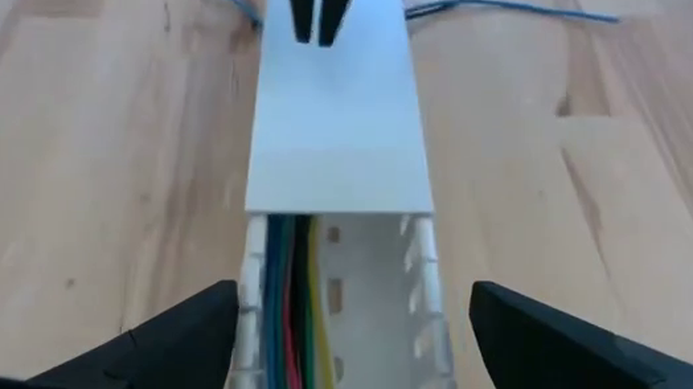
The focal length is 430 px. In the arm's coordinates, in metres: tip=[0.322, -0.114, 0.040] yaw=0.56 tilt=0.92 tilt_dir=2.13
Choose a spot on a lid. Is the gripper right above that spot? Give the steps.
Lid: pixel (336, 134)
Spot straight below the gripper: (346, 354)
Offset right in the image: about -0.004 m
Offset up in the image: about 0.048 m
Image right, in the arm's axes = (cos(yaw), sin(yaw)) = (cos(0.56), sin(0.56)) = (0.847, 0.531)
Image up, in the arm's axes = (-sin(yaw), cos(yaw)) = (-0.531, 0.847)
Move = offset right * image right + offset up * image up = -0.004 * (0.847, 0.531) + 0.048 * (-0.531, 0.847) = (-0.029, 0.039) m
New position = tip + move = (0.322, -0.114) + (-0.029, 0.039) = (0.293, -0.075) m
Distance to move = sqrt((-0.029)^2 + 0.039^2) = 0.049 m
Lined up (within 0.02 m)? 0.049 >= 0.02, so no
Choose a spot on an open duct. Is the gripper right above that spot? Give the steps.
Open duct: pixel (410, 372)
Spot straight below the gripper: (346, 354)
Offset right in the image: about 0.021 m
Offset up in the image: about -0.006 m
Image right, in the arm's axes = (cos(yaw), sin(yaw)) = (cos(0.56), sin(0.56)) = (0.847, 0.531)
Image up, in the arm's axes = (-sin(yaw), cos(yaw)) = (-0.531, 0.847)
Move = offset right * image right + offset up * image up = 0.021 * (0.847, 0.531) + (-0.006) * (-0.531, 0.847) = (0.021, 0.006) m
New position = tip + move = (0.322, -0.114) + (0.021, 0.006) = (0.343, -0.108) m
Distance to move = sqrt(0.021^2 + 0.006^2) = 0.022 m
Lined up (within 0.02 m)? 0.022 >= 0.02, so no
